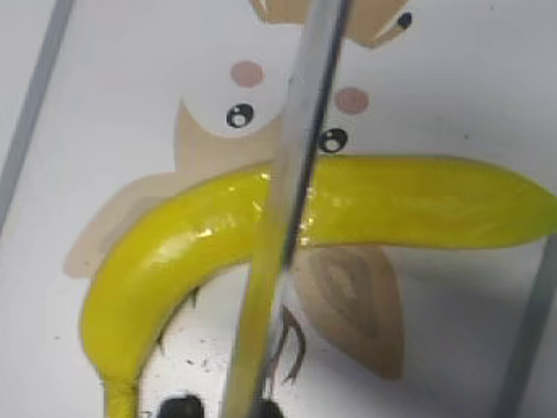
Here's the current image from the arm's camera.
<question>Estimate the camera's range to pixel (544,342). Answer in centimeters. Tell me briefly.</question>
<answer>Relative to the camera, pixel (544,342) sits at a depth of 30.9cm.</answer>
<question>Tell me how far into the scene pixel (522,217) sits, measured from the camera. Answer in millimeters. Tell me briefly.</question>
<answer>Along the camera's viewing axis, pixel (522,217) is 285mm out.</answer>
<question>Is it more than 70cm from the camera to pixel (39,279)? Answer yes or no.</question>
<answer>No</answer>
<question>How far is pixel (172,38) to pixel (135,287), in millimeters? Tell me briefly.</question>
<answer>The direct distance between pixel (172,38) and pixel (135,287) works out to 105mm.</answer>
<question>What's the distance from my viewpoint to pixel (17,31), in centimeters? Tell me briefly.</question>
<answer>In camera coordinates, pixel (17,31) has a depth of 33.6cm.</answer>
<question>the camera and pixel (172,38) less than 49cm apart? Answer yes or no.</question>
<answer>Yes</answer>
